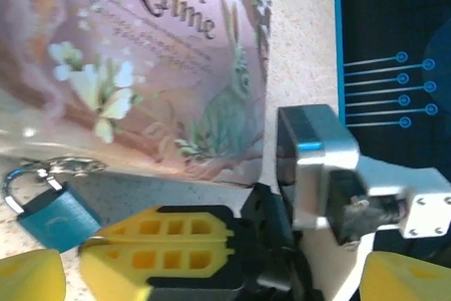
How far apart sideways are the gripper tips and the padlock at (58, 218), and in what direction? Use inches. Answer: Left: 2.4 in.
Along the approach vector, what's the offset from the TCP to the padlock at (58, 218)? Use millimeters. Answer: About 53 mm.
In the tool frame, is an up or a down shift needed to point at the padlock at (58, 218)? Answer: Down.
